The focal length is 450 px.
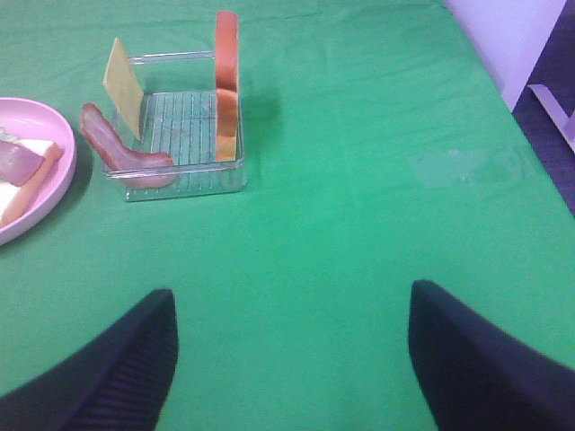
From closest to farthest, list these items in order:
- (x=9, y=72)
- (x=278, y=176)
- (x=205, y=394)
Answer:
(x=205, y=394), (x=278, y=176), (x=9, y=72)

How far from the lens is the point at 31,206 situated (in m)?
0.44

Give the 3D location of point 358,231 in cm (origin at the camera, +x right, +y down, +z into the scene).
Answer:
(6.8, 3.0, 42.6)

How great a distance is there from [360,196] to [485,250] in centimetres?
12.5

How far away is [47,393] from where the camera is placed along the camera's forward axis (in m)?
0.07

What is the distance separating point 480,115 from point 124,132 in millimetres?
405

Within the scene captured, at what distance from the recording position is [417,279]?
0.39 meters

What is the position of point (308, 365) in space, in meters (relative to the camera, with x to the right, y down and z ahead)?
(0.016, 0.128, 0.348)

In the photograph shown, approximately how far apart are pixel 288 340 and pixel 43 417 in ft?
1.02

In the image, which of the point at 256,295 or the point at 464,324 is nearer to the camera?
the point at 464,324

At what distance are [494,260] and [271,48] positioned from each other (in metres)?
0.40

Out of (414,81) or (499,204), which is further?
(414,81)

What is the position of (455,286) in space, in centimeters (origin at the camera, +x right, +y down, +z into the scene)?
(14.4, 7.5, 38.9)

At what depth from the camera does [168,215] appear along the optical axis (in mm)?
441

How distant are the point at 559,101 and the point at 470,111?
105.9 centimetres

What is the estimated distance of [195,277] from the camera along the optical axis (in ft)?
1.30

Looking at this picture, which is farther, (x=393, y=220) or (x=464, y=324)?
(x=393, y=220)

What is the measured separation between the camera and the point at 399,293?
386mm

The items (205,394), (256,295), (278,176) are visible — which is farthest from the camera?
(278,176)

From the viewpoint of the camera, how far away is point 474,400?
8.6cm

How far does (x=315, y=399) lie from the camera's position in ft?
1.09

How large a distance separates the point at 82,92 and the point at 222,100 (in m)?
0.25

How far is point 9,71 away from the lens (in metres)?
0.58
